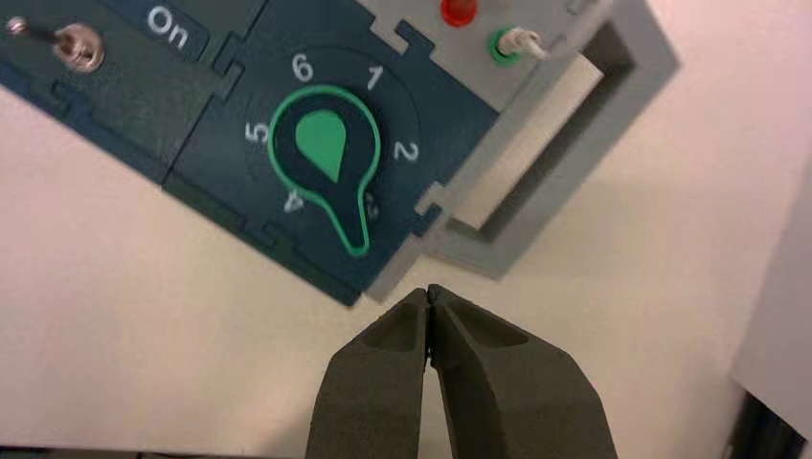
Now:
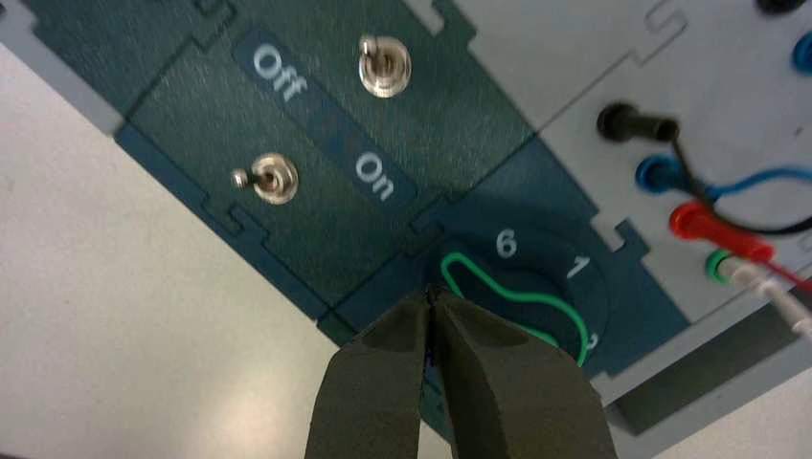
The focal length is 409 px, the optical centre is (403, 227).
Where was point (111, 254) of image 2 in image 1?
[26, 218]
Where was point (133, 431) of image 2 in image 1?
[89, 395]
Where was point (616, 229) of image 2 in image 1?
[396, 31]
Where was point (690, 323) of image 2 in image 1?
[499, 111]
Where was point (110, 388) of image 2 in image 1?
[58, 355]
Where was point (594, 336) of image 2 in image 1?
[412, 145]
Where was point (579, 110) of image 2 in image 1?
out of view
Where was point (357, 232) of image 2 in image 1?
[170, 86]
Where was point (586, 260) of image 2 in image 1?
[379, 69]
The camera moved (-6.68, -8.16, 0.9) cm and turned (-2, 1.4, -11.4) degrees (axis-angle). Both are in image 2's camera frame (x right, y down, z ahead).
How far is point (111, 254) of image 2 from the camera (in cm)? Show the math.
Match in image 1: (26, 218)
Lens distortion: small
Corrected for the turn = (26, 218) rotated by (2, -1.4, 11.4) degrees = (16, 126)
Shift in y = 126 − 254 = -128 px
Pixels from centre = 126 − 227 = -101 px
Depth = (focal length × move down − pixels from centre × move ahead) / shift = (409 × (-8.16) − (-101) × 0.9) / (-128) = (-3337.44 − (-90.9)) / (-128) = -3246.54 / (-128) = 25.4 cm
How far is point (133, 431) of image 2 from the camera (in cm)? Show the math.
Match in image 1: (89, 395)
Lens distortion: small
Corrected for the turn = (89, 395) rotated by (2, -1.4, 11.4) degrees = (50, 315)
Shift in y = 315 − 431 = -116 px
Pixels from centre = 315 − 227 = 88 px
Depth = (focal length × move down − pixels from centre × move ahead) / shift = (409 × (-8.16) − 88 × 0.9) / (-116) = (-3337.44 − 79.2) / (-116) = -3416.64 / (-116) = 29.5 cm
